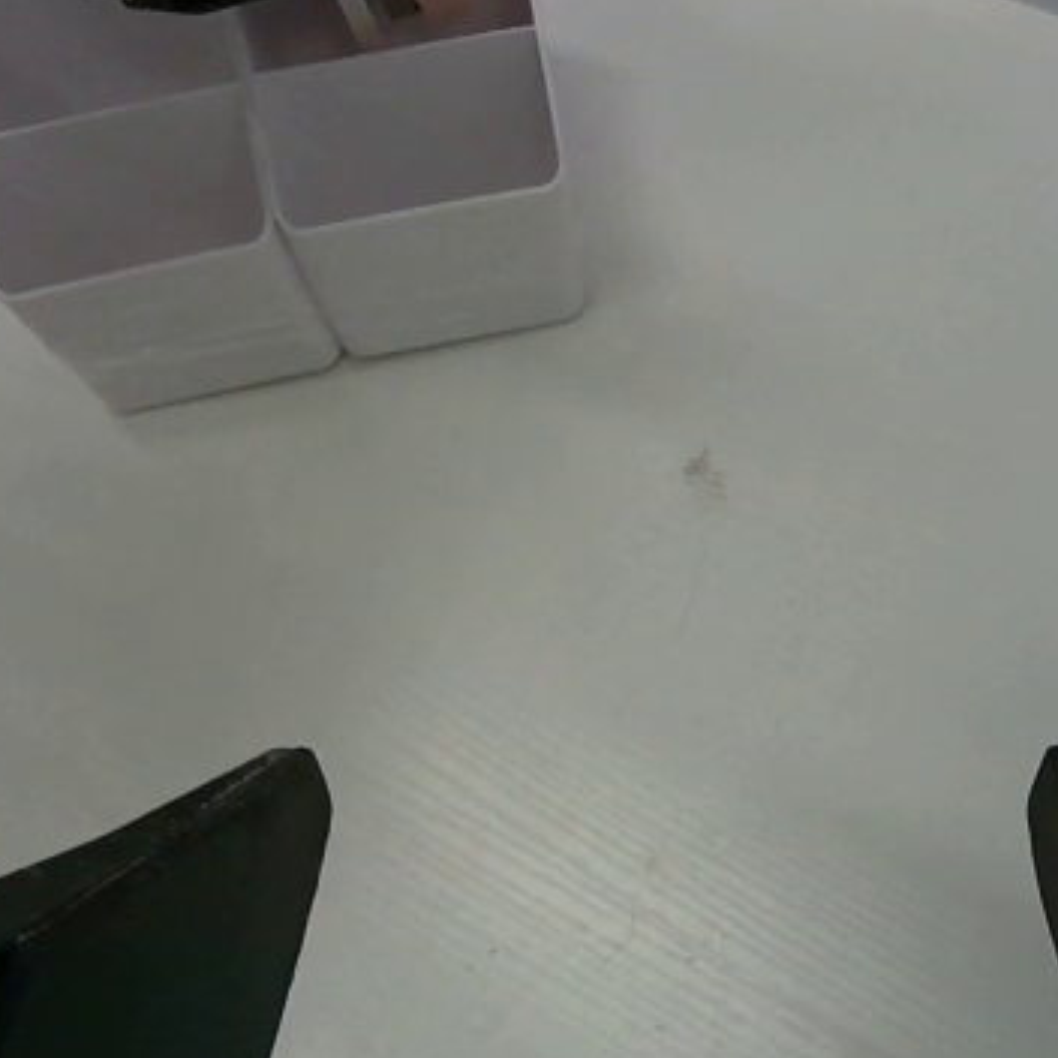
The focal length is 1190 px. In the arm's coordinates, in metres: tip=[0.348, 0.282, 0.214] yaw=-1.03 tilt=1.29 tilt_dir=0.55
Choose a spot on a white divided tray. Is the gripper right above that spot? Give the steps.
White divided tray: at (208, 193)
Going straight down, the gripper lands at: (725, 992)
Gap right in the picture ≈ -0.162 m
Gap up in the picture ≈ 0.243 m
Picture right, in the arm's axes = (cos(yaw), sin(yaw)) = (cos(-1.03), sin(-1.03)) = (0.515, -0.857)
Picture up, in the arm's axes = (-sin(yaw), cos(yaw)) = (0.857, 0.515)
Move = gap right × picture right + gap up × picture up = -0.162 × (0.515, -0.857) + 0.243 × (0.857, 0.515) = (0.125, 0.264) m
Target = tip + move = (0.348, 0.282) + (0.125, 0.264) = (0.473, 0.546) m
Distance to move = √(0.125² + 0.264²) = 0.292 m
Lined up (within 0.02 m)? 0.292 ≥ 0.02, so no
